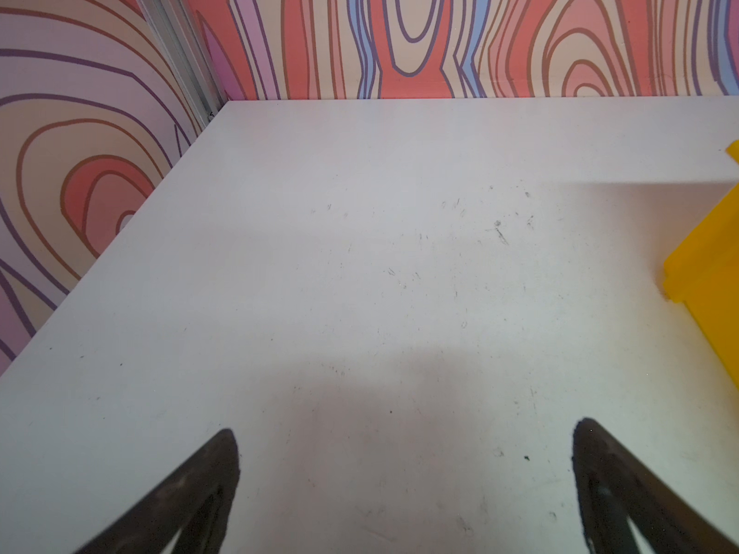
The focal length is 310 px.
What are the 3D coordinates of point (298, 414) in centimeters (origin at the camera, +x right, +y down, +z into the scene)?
(-3.7, 6.8, 16.8)

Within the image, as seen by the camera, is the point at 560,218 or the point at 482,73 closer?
the point at 560,218

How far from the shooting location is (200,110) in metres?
0.423

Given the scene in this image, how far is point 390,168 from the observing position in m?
0.287

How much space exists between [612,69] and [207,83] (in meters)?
0.495

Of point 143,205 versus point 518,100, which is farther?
point 518,100

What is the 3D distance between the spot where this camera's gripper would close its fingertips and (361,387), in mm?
79

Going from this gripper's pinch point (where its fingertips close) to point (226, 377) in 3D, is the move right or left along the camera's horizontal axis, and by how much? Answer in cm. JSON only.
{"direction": "left", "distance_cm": 8.7}

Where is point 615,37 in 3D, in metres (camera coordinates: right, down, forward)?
(0.270, -0.245, 0.319)

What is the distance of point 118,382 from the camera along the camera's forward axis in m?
0.192

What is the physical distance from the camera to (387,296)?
205mm

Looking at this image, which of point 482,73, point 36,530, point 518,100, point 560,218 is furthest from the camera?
point 482,73

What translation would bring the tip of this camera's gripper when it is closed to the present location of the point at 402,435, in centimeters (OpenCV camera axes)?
(1.2, 2.5, 6.1)

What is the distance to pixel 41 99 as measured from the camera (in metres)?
0.267

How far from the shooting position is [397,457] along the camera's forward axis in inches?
5.94

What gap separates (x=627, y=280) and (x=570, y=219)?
0.190ft

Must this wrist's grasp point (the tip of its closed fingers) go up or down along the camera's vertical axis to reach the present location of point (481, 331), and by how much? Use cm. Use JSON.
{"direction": "up", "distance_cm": 1.9}

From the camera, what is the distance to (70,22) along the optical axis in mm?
284

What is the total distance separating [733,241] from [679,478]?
0.107m

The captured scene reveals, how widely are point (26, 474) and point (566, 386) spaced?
0.277 metres

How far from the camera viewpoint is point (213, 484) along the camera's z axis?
0.082 meters

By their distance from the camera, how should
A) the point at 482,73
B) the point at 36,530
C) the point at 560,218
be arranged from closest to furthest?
1. the point at 36,530
2. the point at 560,218
3. the point at 482,73

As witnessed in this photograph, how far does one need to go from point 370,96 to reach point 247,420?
0.381m

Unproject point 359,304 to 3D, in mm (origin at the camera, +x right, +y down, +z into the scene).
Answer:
(-6, 17, 204)

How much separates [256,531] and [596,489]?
0.136 m

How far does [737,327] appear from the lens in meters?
0.143

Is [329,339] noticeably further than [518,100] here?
No
